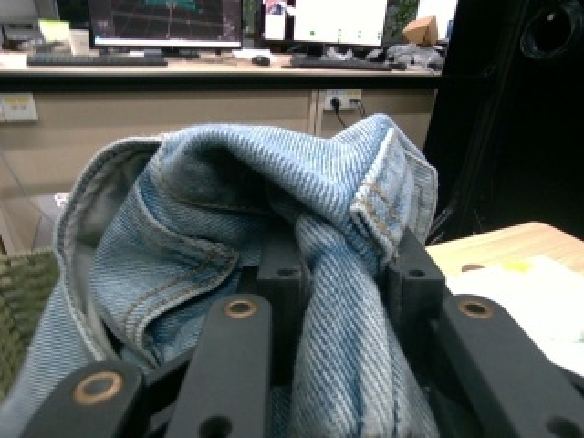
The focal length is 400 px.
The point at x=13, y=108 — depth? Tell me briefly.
That's 125.0cm.
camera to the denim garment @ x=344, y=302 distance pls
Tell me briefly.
The denim garment @ x=344, y=302 sits about 7.8cm away.
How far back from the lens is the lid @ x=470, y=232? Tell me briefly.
I can't see the lid here.
